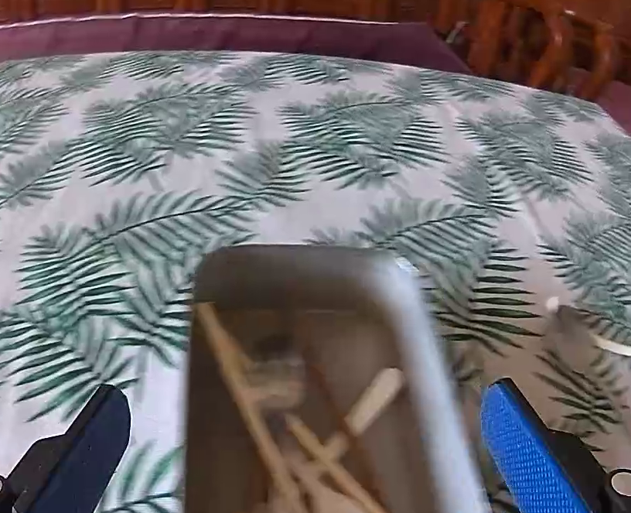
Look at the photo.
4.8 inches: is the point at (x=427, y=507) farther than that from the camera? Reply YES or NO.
YES.

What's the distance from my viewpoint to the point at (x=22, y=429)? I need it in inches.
8.2

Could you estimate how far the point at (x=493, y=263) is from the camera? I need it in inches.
14.1

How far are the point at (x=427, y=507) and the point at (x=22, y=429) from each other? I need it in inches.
8.6

